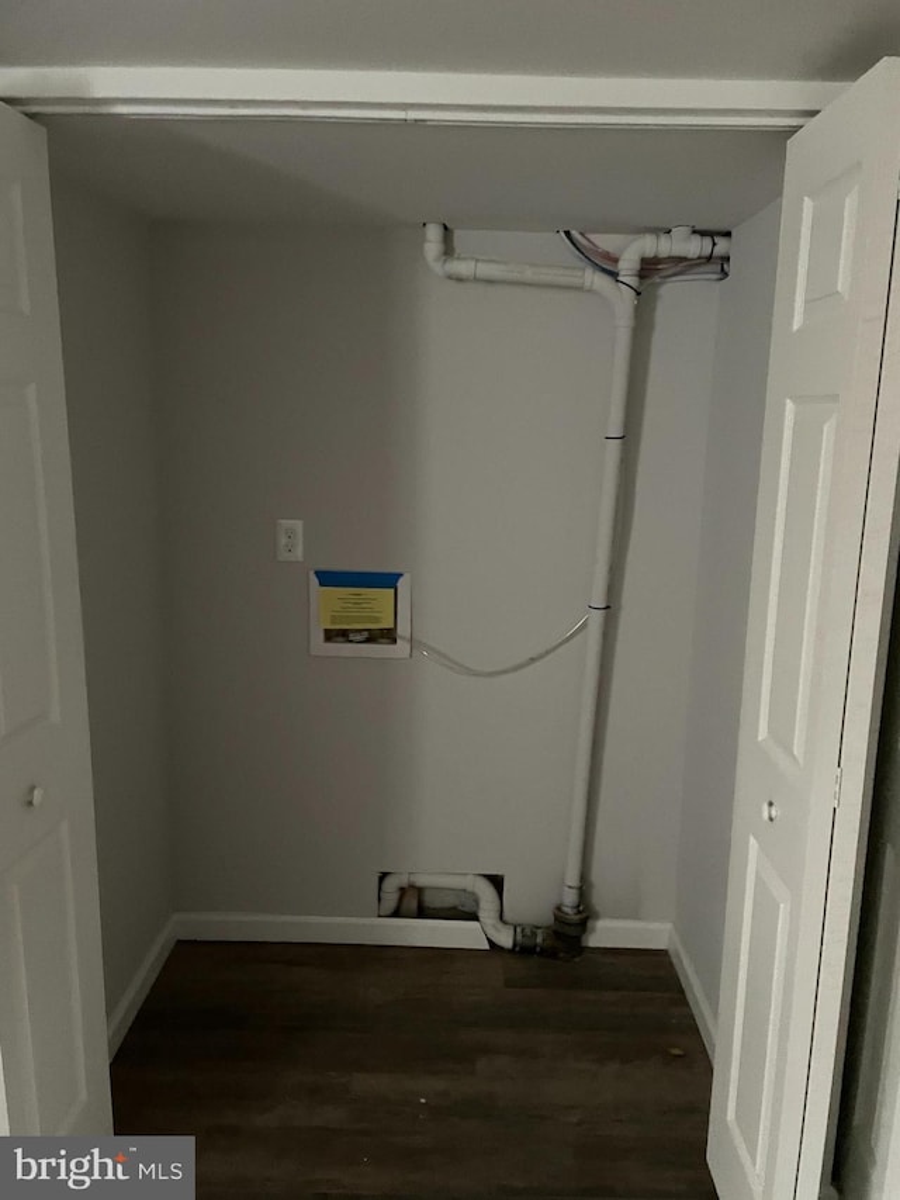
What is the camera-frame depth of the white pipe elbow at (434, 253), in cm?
241.8
